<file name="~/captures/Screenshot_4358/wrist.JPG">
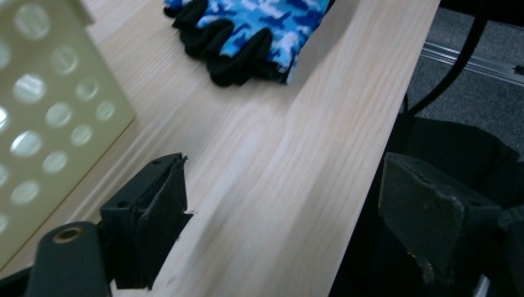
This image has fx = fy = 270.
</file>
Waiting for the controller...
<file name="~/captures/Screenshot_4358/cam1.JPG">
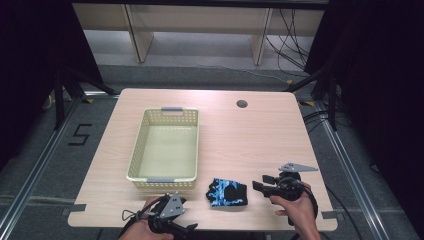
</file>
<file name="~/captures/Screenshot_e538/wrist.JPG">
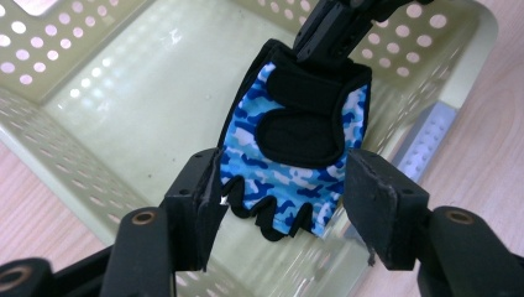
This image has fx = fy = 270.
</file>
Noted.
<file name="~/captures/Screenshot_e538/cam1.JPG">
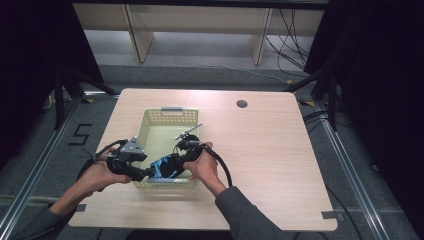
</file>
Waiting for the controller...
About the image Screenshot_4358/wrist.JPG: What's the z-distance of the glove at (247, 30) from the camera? 14.9cm
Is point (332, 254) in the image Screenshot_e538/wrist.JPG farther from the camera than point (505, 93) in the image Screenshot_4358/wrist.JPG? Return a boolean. False
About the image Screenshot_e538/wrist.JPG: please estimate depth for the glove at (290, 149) 17.9cm
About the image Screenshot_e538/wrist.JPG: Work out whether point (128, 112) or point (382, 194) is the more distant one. Point (128, 112)
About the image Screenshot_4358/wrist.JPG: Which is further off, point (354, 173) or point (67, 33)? Point (354, 173)
